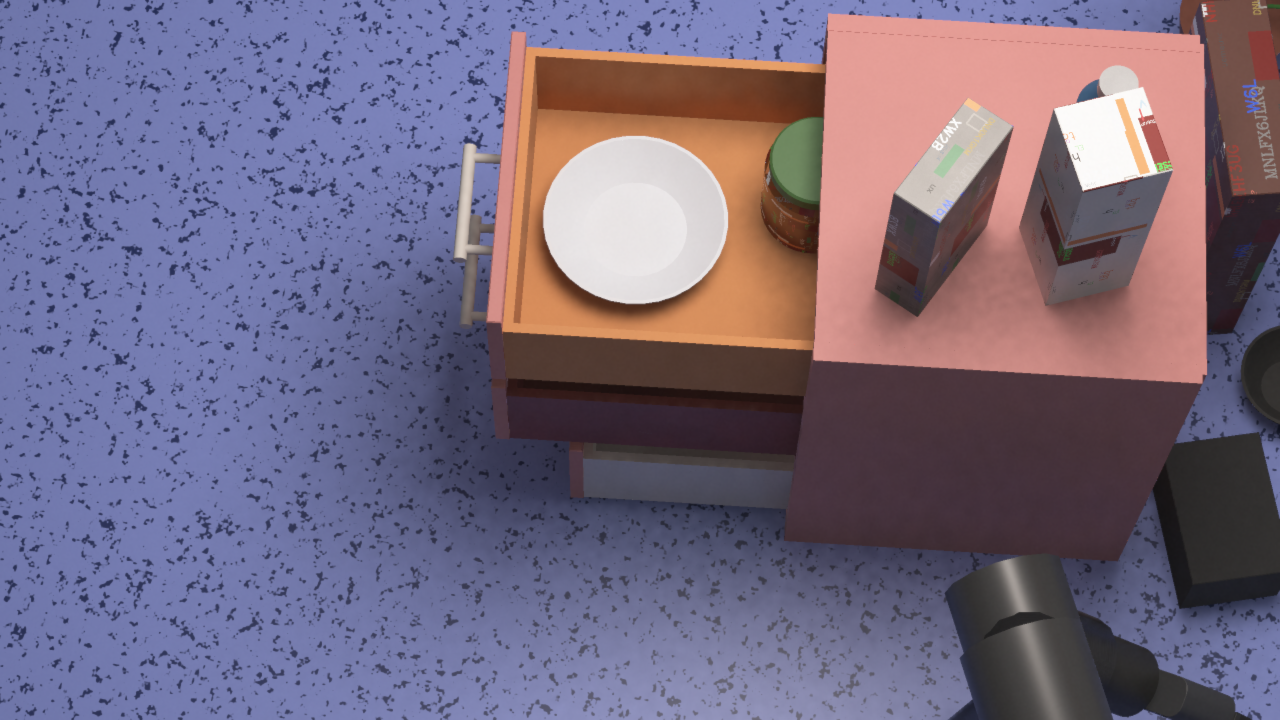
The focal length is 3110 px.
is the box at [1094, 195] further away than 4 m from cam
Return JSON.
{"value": false}
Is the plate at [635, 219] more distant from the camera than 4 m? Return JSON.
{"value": false}
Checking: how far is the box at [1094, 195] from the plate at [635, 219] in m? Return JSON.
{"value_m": 0.49}
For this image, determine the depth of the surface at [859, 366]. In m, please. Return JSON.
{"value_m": 2.43}
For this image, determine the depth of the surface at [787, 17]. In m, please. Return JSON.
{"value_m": 3.02}
